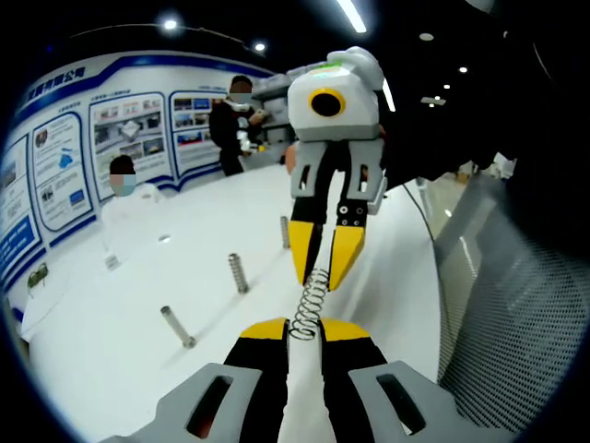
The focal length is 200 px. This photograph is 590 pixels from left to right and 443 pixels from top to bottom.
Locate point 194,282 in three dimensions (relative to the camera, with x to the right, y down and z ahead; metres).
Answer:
(-0.167, 0.089, 0.268)

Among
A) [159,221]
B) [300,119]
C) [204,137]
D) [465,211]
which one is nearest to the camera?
[300,119]

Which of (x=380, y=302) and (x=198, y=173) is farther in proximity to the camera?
(x=198, y=173)

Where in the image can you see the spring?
(311, 299)

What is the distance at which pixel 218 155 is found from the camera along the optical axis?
8.009 ft

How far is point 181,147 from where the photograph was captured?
1898mm

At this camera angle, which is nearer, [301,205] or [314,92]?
[314,92]

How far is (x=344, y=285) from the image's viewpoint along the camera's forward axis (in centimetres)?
24.8

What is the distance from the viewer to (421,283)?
224 mm

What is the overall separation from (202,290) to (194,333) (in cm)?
8.1

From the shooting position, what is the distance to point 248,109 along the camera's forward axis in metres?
1.45

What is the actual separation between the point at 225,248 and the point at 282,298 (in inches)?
7.21

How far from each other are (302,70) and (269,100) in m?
0.94

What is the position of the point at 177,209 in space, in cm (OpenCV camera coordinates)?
(-48.9, -6.6, 67.3)

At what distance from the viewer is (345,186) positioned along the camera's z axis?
0.15 metres

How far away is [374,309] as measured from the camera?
0.20m

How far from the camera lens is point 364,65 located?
10.7cm

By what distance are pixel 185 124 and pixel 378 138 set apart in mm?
2535
